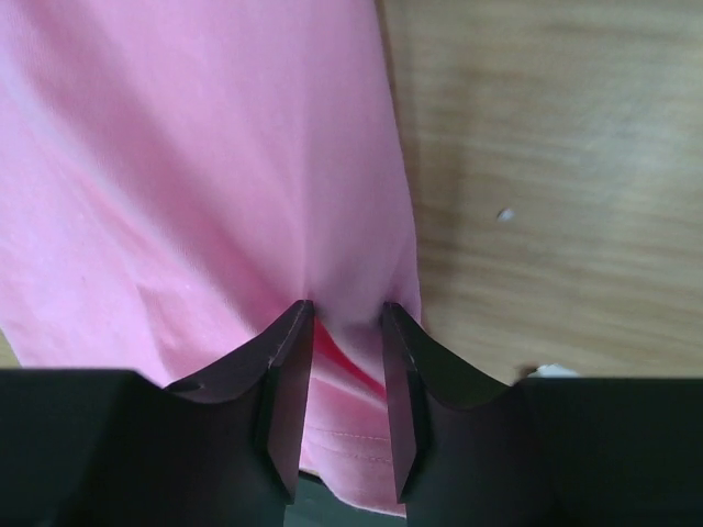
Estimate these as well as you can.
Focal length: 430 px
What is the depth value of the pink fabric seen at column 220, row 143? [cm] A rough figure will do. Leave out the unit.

13

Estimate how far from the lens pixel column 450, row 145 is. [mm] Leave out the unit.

122

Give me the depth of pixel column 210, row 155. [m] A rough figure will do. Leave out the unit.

0.14

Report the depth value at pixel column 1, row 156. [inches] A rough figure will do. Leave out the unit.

6

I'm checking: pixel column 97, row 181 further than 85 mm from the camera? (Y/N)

Y

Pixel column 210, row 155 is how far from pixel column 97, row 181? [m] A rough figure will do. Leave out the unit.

0.05

